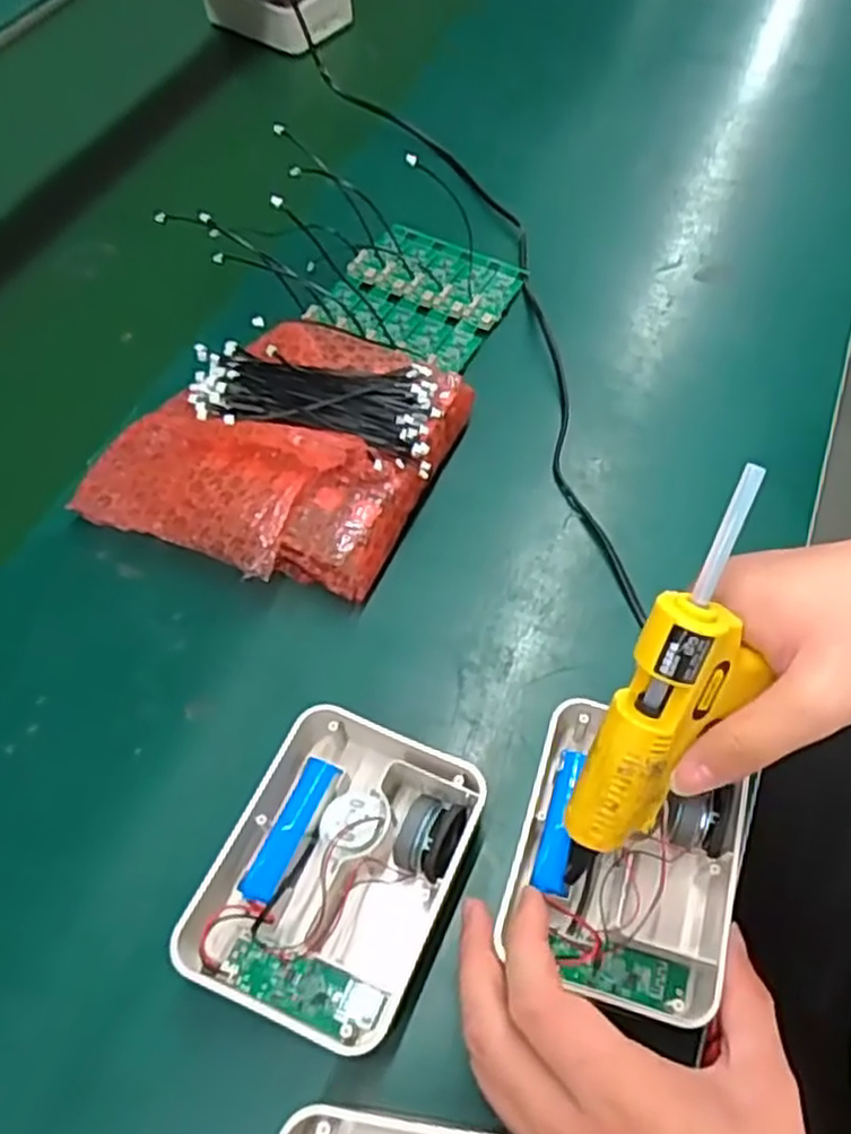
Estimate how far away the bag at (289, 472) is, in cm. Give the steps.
Endpoints: (103, 451), (395, 549)
Real size ≈ 19.0 cm
Size in the image = √((395 − 103)² + (549 − 451)²) = 308 px
Focal length ≈ 810 px
Depth = focal length × real size ÷ size in the image = 810 × 19.0 ÷ 308 = 50.0 cm
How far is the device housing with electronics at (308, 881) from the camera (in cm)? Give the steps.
Endpoints: (404, 737), (263, 1018)
Real size ≈ 14.6 cm
Size in the image = √((404 − 263)² + (1018 − 737)²) = 314 px
Depth = focal length × real size ÷ size in the image = 810 × 14.6 ÷ 314 = 37.7 cm
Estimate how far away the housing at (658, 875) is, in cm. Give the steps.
Endpoints: (575, 697), (502, 959)
Real size ≈ 13.0 cm
Size in the image = √((575 − 502)² + (959 − 697)²) = 272 px
Depth = focal length × real size ÷ size in the image = 810 × 13.0 ÷ 272 = 38.7 cm
